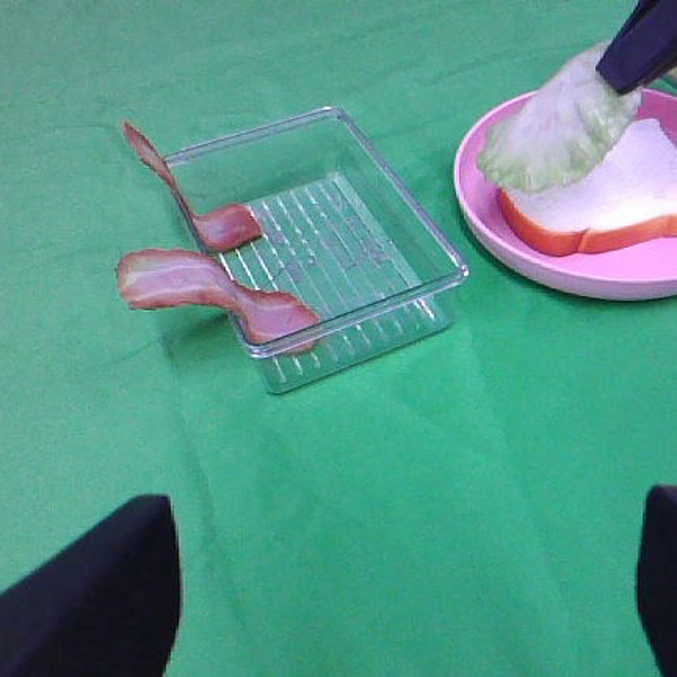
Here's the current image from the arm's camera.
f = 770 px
Scanning the image like a line of English text, which would you come to first, the bread @ [644, 195] or the bacon @ [155, 278]?
(A) the bread
(B) the bacon
(B) the bacon
Making a two-panel strip of the bread @ [644, 195] and the bacon @ [155, 278] arranged as they are in the photo, which panel goes on the right, the bacon @ [155, 278] or the bread @ [644, 195]?
(A) the bread
(B) the bacon
(A) the bread
